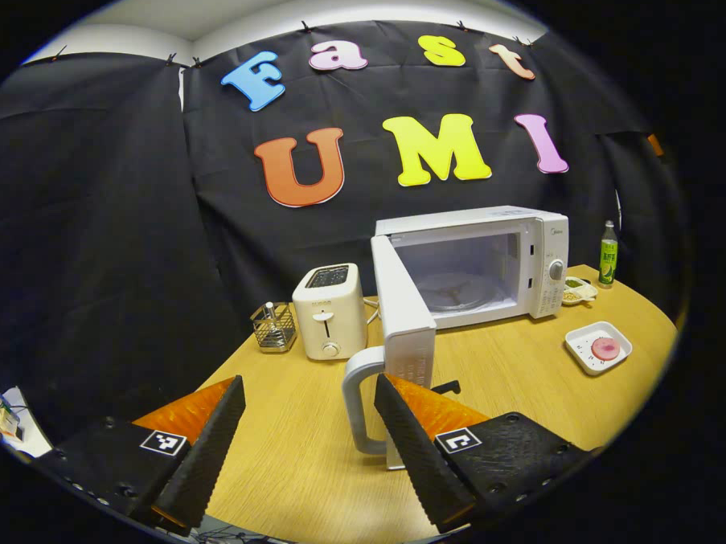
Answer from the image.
I want to know how far pixel (398,338) is from the camera. I need it in cm. Reply in plain English. -> It's roughly 13.5 cm from the lens.
depth of pixel (199,282)
I need it in cm. Reply in plain English. -> That's 71.5 cm.
How far into the scene is pixel (479,197), counting from the camera? I need it in cm. Reply in plain English. -> It's 77.7 cm away.
How far is it from pixel (199,282) over to pixel (411,295)? I need it in cm. Reply in plain English. -> roughly 77.7 cm
Work out whether pixel (166,306) or pixel (411,295) is the more distant one. Reply in plain English. -> The more distant is pixel (166,306).
Checking: how far is pixel (349,188) from my camera right now? I need it in cm. Reply in plain English. -> Depth: 76.9 cm.
I want to know how far pixel (251,390) is from the camera. I need it in cm. Reply in plain English. -> 37.7 cm, roughly.
Distance of pixel (349,188) relative to pixel (398,338)? I need it in cm. Reply in plain English. -> ~72.1 cm
